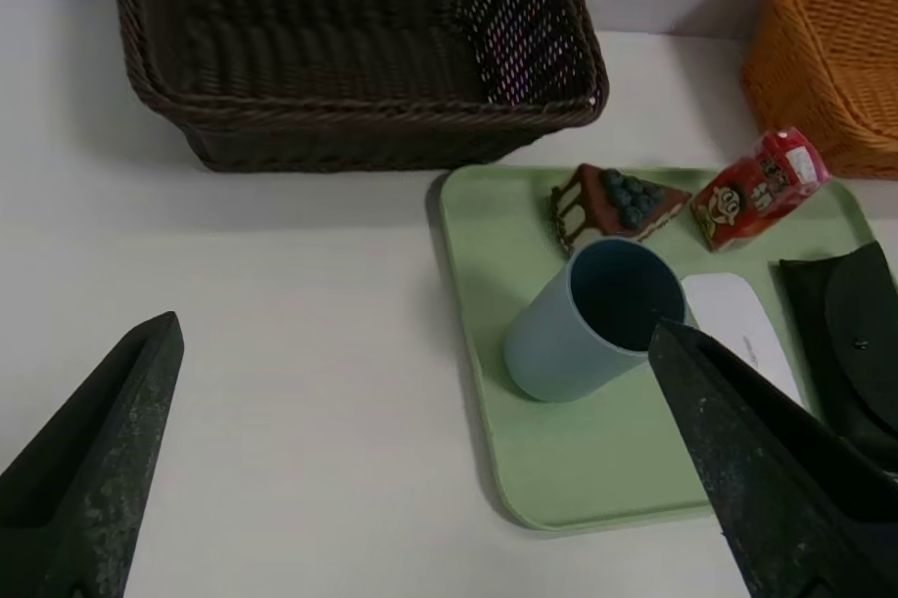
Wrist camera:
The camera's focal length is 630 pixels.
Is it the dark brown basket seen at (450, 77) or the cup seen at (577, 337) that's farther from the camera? the dark brown basket
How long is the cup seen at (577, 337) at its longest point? 11.1 centimetres
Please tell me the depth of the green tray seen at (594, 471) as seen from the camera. 41.0 centimetres
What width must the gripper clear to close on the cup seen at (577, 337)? 6.2 centimetres
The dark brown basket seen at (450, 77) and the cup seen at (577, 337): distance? 27.8 centimetres
